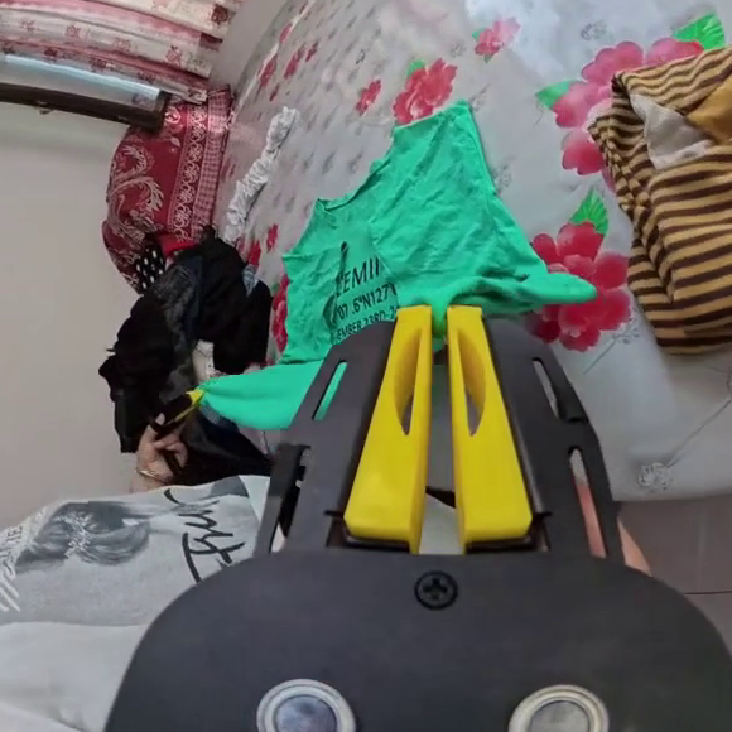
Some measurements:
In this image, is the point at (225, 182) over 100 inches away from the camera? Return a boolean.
False
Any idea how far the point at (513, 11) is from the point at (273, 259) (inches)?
30.3
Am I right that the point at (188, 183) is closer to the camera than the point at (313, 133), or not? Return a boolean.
False
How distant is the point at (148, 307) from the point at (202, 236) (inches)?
33.3
